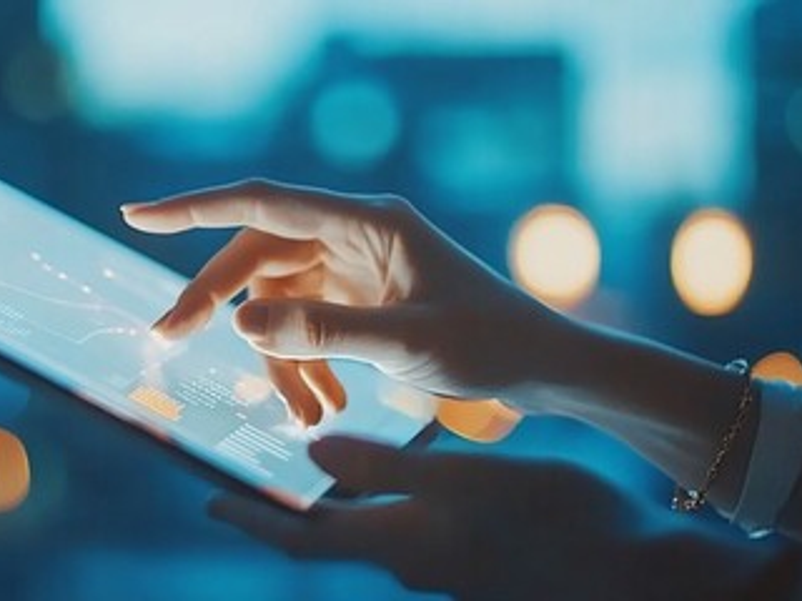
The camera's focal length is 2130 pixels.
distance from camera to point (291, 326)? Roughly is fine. The depth of point (291, 326) is 63cm.
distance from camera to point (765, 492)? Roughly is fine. The depth of point (765, 492) is 68cm.
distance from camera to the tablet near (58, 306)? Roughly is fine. The depth of the tablet near (58, 306) is 68cm.
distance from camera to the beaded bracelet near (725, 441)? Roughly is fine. The depth of the beaded bracelet near (725, 441) is 68cm.
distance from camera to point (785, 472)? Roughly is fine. The depth of point (785, 472) is 68cm.
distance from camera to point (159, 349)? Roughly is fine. The depth of point (159, 349) is 69cm.
